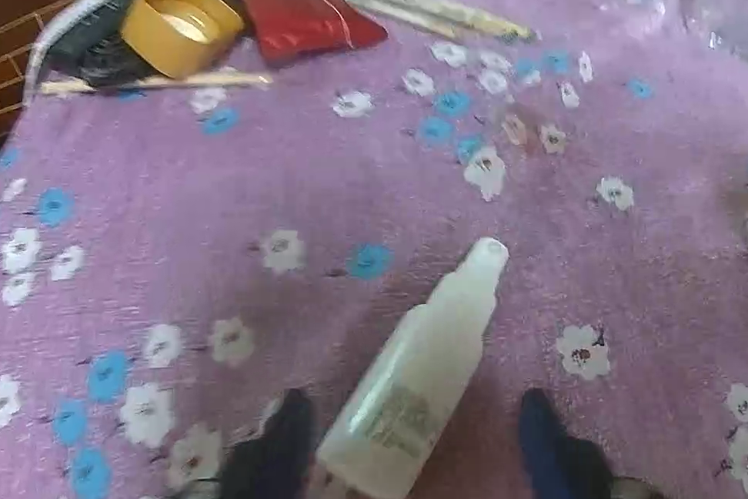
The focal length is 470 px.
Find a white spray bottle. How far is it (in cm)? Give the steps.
Location: (412, 379)
Endpoints: (385, 342), (466, 389)
Apparent span = sqrt((466 - 385)^2 + (389 - 342)^2) = 94 px
Physical span: about 2.9 cm
Depth = focal length * physical span / apparent span = 470 * 2.9 / 94 = 14.5 cm
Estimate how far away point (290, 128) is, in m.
0.23
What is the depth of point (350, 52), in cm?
27.5
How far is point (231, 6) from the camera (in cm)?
26.0
